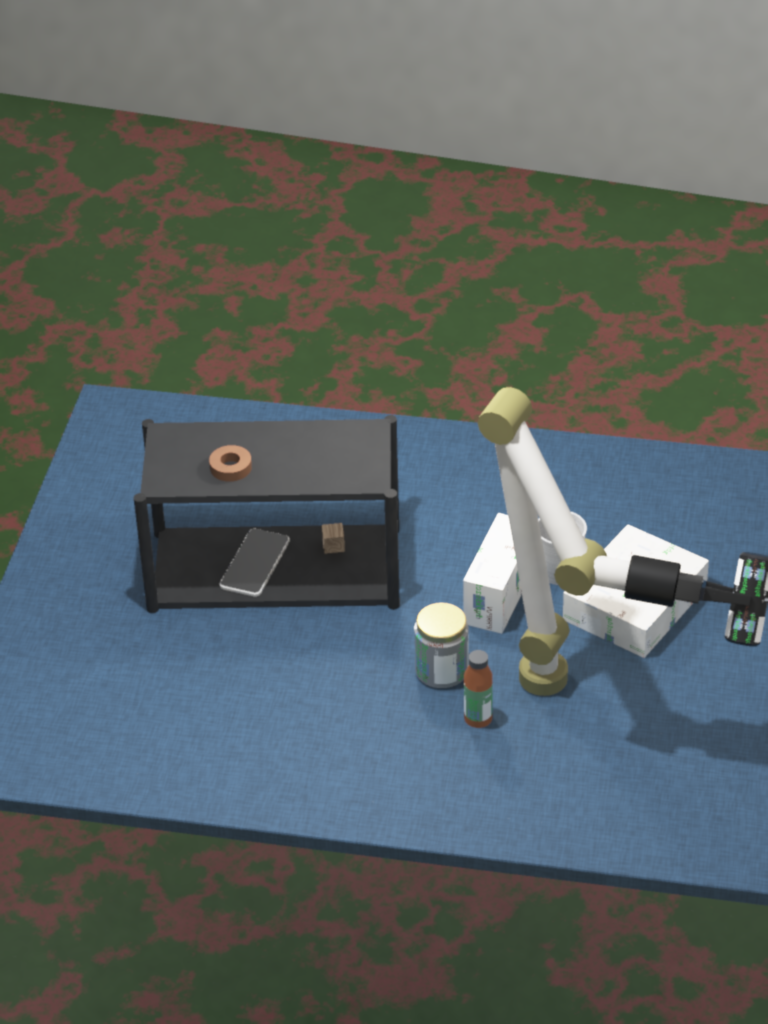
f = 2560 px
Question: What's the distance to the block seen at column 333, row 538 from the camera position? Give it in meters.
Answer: 4.31 m

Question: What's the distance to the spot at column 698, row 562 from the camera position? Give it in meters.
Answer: 4.22 m

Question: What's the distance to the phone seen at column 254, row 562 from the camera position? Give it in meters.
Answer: 4.31 m

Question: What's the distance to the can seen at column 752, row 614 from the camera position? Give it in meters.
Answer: 3.76 m

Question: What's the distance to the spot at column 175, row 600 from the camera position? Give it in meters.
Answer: 4.25 m

